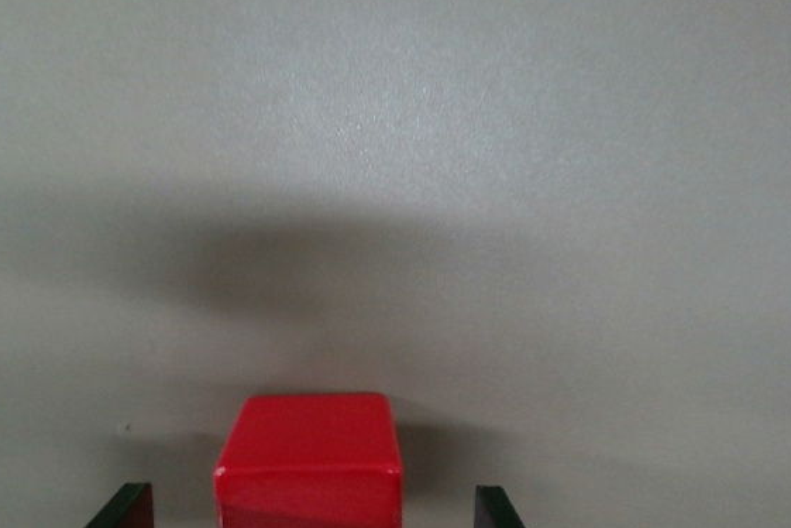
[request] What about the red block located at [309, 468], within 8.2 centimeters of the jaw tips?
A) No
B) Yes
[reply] B
